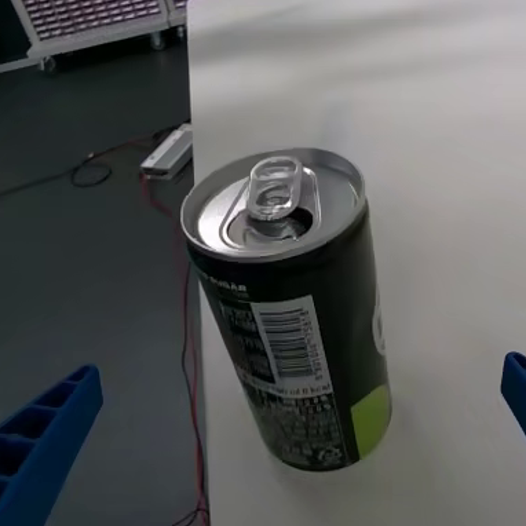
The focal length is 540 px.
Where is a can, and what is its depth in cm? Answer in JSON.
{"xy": [287, 265], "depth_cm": 13.2}
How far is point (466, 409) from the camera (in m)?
0.201
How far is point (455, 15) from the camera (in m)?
0.554
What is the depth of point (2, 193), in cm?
222.8
